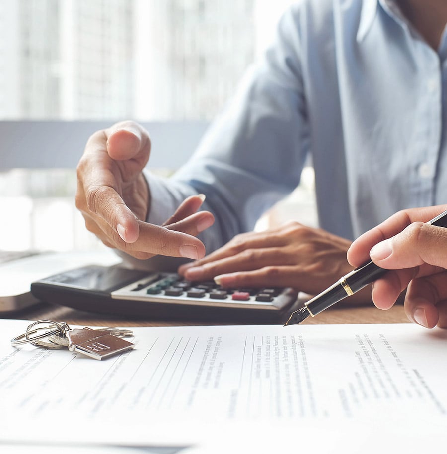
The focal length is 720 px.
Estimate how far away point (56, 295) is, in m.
0.480
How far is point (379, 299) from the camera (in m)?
0.436
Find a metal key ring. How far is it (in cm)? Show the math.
Position in the image: (41, 336)
Endpoints: (11, 341), (66, 323)
Apparent size = √((66 − 11)² + (341 − 323)²) = 58 px
Real size ≈ 3.3 cm
Distance from the camera = focal length × real size ÷ apparent size = 720 × 3.3 ÷ 58 = 41.0 cm
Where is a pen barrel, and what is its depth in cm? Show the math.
Position in the image: (345, 287)
Endpoints: (307, 309), (380, 267)
Apparent size = √((380 − 307)² + (309 − 267)²) = 84 px
Real size ≈ 5.0 cm
Distance from the camera = focal length × real size ÷ apparent size = 720 × 5.0 ÷ 84 = 42.9 cm
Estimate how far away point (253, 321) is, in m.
0.463
